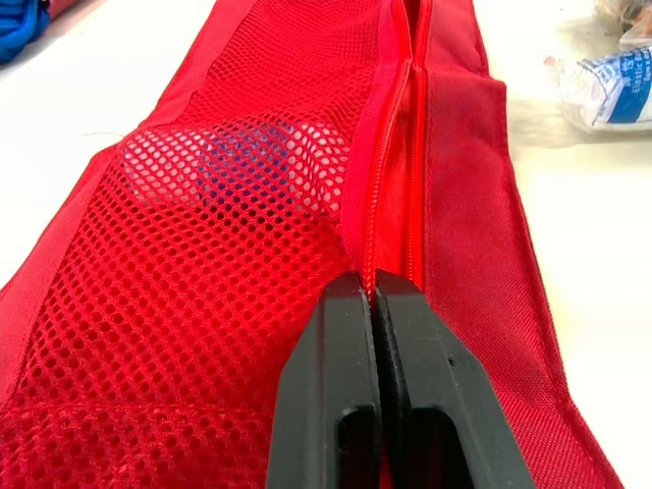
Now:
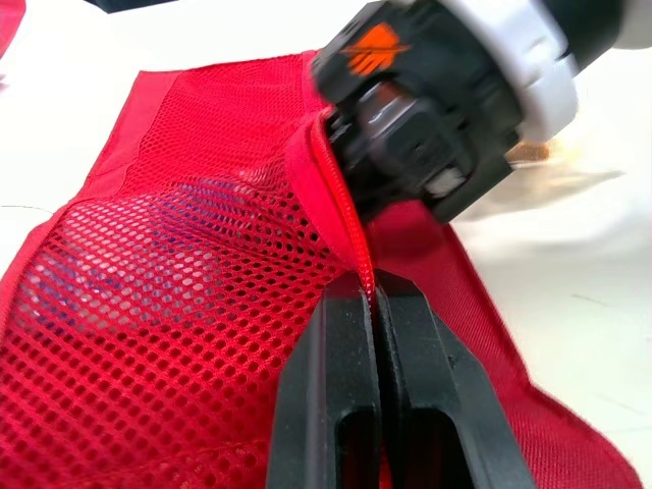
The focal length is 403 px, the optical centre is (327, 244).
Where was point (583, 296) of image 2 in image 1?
out of view
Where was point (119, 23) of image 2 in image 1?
out of view
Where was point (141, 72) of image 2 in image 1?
out of view
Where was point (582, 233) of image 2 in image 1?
out of view
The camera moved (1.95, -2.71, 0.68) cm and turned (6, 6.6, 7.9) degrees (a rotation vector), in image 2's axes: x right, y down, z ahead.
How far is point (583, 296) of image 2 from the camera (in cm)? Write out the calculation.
Same point in image 1: out of view, so can't triangulate
Depth: about 12.7 cm
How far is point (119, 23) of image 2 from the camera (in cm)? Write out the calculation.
Same point in image 1: out of view, so can't triangulate
Depth: about 41.6 cm
